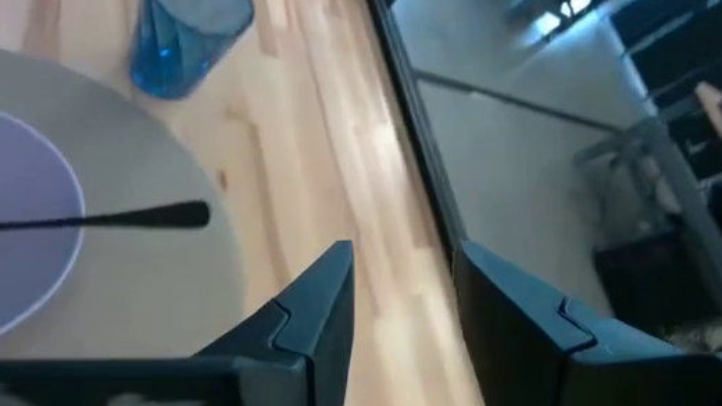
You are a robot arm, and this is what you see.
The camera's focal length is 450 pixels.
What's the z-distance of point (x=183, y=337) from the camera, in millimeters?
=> around 365 millimeters
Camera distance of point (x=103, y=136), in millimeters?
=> around 382 millimeters
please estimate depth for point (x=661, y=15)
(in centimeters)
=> around 380.9 centimeters
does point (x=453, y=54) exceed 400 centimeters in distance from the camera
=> nope
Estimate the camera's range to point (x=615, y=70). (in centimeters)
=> around 417.8 centimeters
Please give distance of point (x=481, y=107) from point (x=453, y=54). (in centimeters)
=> around 33.8 centimeters
